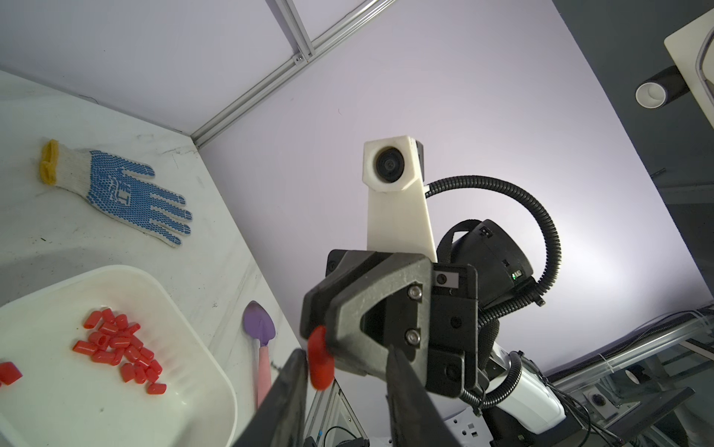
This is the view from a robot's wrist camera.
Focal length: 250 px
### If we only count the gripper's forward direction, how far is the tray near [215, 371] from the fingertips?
15.5 centimeters

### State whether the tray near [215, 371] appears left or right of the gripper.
left

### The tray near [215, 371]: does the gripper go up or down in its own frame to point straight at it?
down

